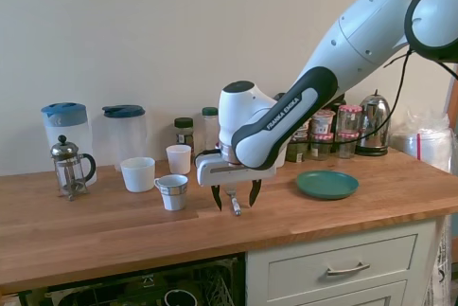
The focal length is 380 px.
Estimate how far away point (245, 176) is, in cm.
94.2
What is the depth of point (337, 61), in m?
0.614
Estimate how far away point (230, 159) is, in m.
0.874
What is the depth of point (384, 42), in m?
0.577
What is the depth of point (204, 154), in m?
0.890
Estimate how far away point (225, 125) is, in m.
0.822
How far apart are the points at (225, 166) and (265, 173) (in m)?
0.108
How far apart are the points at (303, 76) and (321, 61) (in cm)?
3.7
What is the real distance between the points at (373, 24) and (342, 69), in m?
0.080
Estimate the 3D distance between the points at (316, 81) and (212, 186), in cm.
41.4
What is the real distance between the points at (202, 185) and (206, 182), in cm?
1.4
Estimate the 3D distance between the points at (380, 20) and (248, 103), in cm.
30.6
